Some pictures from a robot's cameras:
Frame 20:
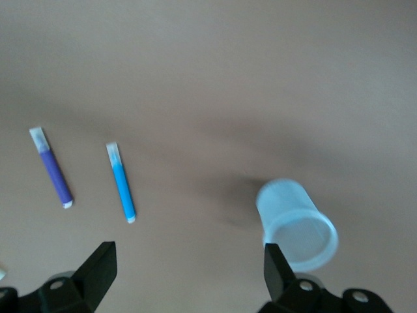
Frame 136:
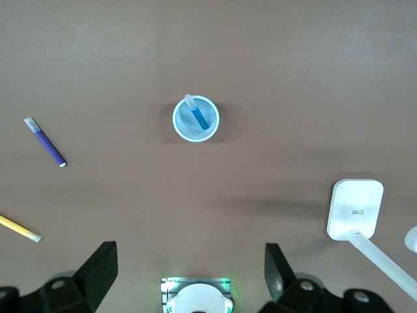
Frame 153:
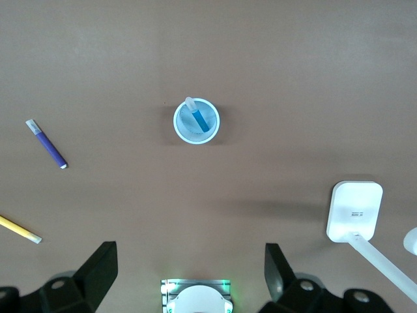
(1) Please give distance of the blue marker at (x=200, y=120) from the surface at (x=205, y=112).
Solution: 4.3 cm
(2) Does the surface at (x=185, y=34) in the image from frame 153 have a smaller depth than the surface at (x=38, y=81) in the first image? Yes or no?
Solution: No
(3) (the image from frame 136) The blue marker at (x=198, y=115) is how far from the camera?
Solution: 52.5 cm
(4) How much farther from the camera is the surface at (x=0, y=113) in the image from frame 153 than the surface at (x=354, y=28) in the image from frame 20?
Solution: 26.7 cm
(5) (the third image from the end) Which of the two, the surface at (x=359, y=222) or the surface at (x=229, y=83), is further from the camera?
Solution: The surface at (x=359, y=222)
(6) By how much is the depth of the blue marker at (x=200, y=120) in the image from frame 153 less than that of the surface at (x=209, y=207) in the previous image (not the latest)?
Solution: 10.8 cm
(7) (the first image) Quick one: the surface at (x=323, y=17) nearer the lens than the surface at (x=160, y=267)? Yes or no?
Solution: Yes
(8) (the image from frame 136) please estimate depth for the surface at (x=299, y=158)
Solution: 61.3 cm
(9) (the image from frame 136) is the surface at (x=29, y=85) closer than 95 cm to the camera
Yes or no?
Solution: Yes
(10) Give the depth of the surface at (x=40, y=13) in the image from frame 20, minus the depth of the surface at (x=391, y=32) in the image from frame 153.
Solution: -21.9 cm
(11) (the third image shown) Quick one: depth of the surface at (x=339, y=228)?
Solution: 64.3 cm
